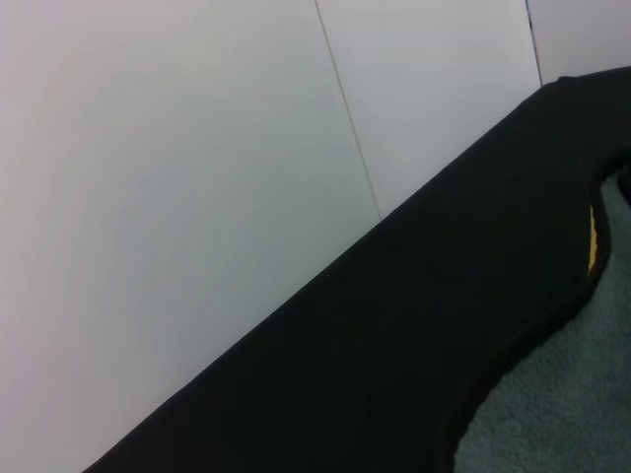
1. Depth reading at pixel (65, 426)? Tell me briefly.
It's 0.408 meters away.
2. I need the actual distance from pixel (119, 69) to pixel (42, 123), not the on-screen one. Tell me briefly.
approx 0.065 meters
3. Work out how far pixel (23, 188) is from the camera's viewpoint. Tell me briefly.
Roughly 0.383 meters from the viewpoint.
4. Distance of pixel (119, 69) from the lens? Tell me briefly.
Pixel (119, 69) sits about 0.414 meters away.
